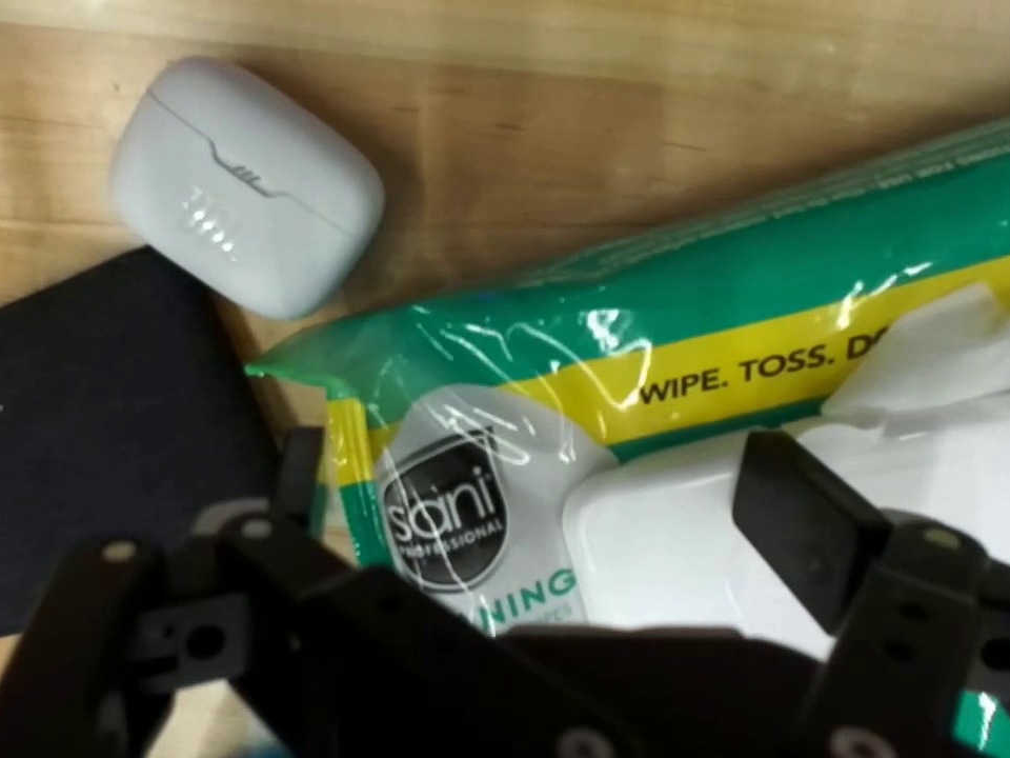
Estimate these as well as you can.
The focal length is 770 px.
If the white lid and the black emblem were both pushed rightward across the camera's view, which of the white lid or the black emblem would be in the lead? the white lid
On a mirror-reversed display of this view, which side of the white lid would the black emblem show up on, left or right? right
